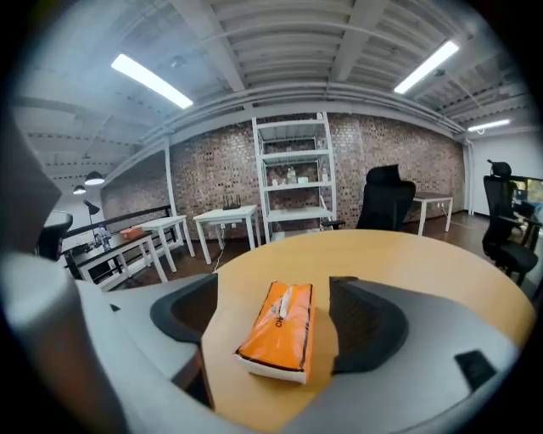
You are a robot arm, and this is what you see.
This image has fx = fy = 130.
Query: Depth estimate for pixel <280, 225>, please.
Result: around 214 cm
Query: Depth estimate for pixel <196, 220>, please.
Result: around 147 cm
Query: Depth estimate for pixel <260, 139>, please.
Result: around 184 cm
Query: Depth estimate for pixel <347, 251>, please.
Result: around 42 cm
Query: Depth estimate for pixel <172, 119>, please.
Result: around 149 cm
Query: Depth estimate for pixel <389, 169>, please.
Result: around 68 cm
